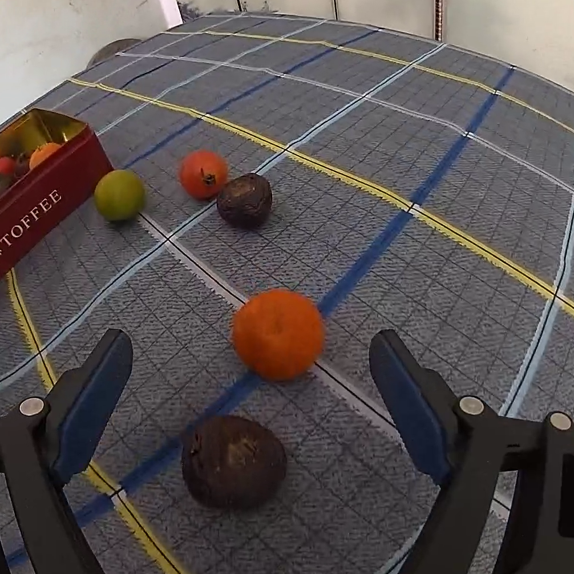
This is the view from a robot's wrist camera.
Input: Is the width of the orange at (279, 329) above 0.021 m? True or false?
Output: True
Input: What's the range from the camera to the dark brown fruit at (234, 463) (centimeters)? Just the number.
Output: 10.4
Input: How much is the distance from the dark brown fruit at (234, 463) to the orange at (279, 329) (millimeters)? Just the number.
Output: 55
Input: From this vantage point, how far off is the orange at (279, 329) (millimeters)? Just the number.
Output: 135
